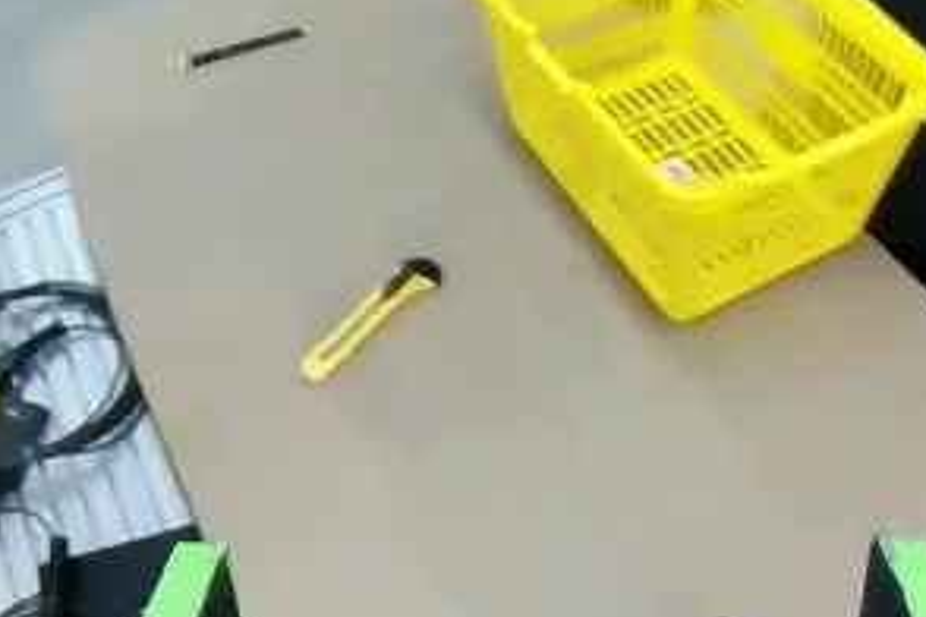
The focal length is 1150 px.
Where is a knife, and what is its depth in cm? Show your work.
Pixel: (370, 319)
Opposite edges: (302, 374), (435, 263)
Apparent size = sqrt((435 - 302)**2 + (374 - 263)**2) = 173 px
Actual size ~ 14.5 cm
Depth = focal length * actual size / apparent size = 1150 * 14.5 / 173 = 96.4 cm
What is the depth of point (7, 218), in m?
1.20
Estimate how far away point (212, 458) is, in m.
0.83
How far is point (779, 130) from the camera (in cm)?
101.5
